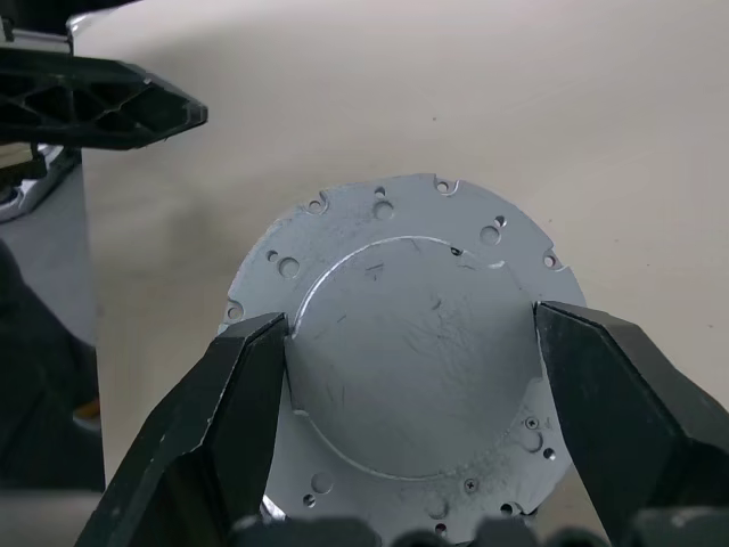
1. Work out how far the surface at [337, 341] is from the camera's viewpoint. Answer in a sentence.
Relative to the camera, the surface at [337, 341] sits at a depth of 0.099 m.
2. Work out how far the surface at [429, 503] is from the camera's viewpoint. Answer in a sentence.
Relative to the camera, the surface at [429, 503] sits at a depth of 0.091 m.
3. How far off is the surface at [278, 456] from whoever took this picture? Tell me briefly.
The depth at the surface at [278, 456] is 0.096 m.
